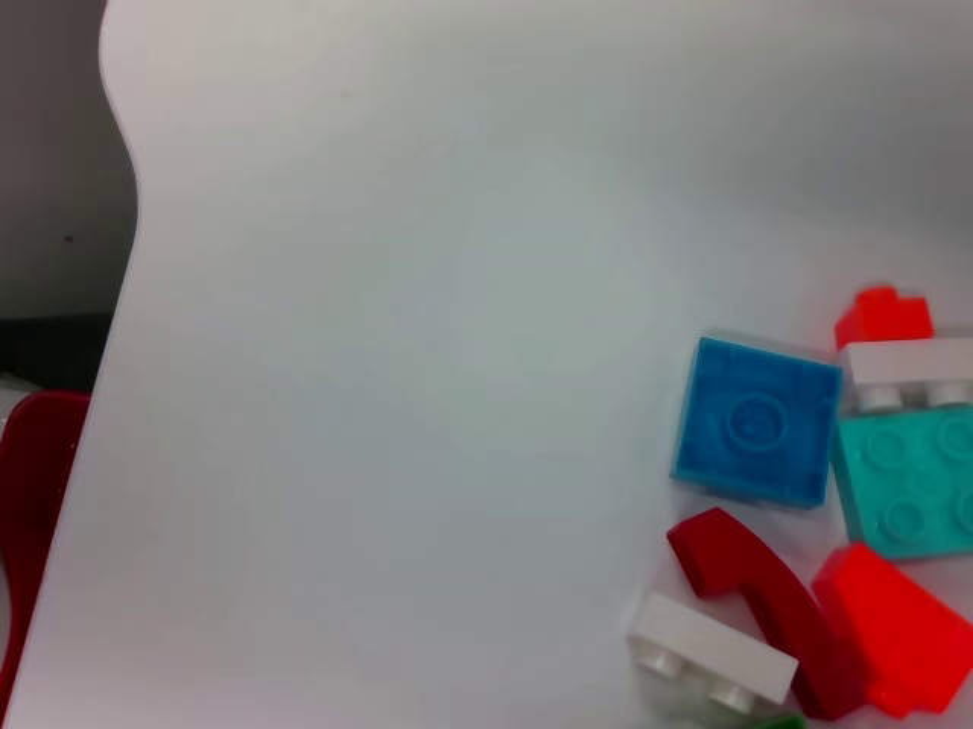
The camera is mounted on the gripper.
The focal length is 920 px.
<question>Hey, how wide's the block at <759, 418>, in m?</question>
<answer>I'd estimate 0.032 metres.</answer>
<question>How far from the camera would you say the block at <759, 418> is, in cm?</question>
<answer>20.4 centimetres, roughly.</answer>
